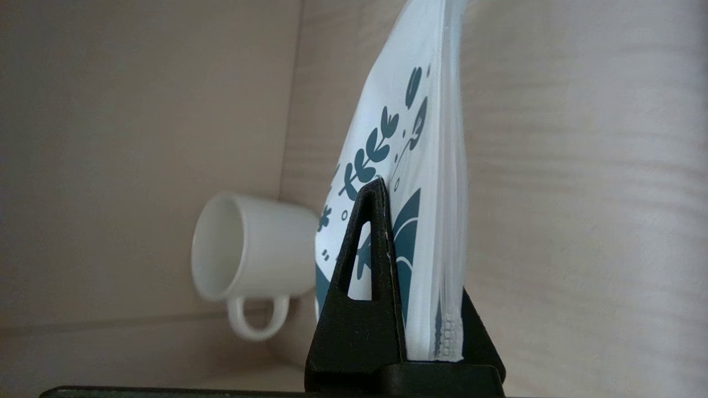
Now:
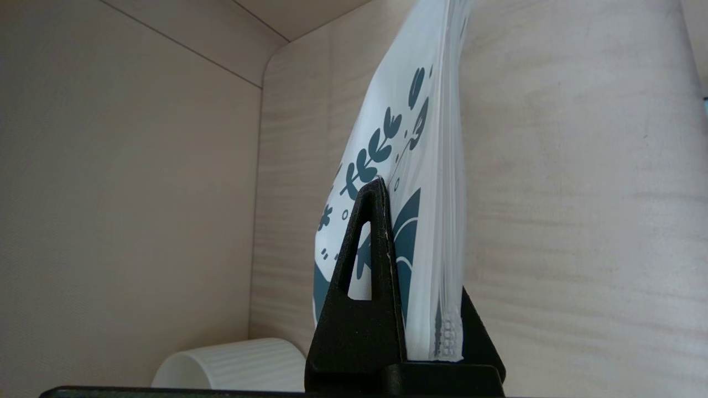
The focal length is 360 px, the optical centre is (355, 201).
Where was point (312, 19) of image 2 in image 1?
out of view
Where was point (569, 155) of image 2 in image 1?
[570, 21]
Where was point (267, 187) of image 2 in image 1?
[302, 85]
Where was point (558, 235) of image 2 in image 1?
[549, 94]
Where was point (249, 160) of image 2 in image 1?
[288, 60]
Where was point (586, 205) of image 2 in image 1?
[577, 65]
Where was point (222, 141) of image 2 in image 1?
[264, 39]
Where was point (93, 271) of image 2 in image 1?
[156, 125]
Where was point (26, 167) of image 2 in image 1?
[107, 30]
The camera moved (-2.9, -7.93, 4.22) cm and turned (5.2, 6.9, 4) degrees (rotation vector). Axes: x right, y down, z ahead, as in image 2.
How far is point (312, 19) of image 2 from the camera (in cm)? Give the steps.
Match in image 1: out of view, so can't triangulate
Depth ≈ 38.2 cm
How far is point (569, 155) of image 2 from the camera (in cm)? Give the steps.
Match in image 1: (570, 21)
Lens distortion: small
Without the rotation = (570, 21) rotated by (-5.2, -6.9, -4) degrees = (497, 58)
Disparity in y = 58 - 155 = -97 px
Pixels from centre = 58 - 201 = -143 px
Depth = (focal length * move down - pixels from centre * move ahead) / disparity = (360 * (-7.93) - (-143) * 4.22) / (-97) = (-2854.8 - (-603.46)) / (-97) = -2251.34 / (-97) = 23.2 cm
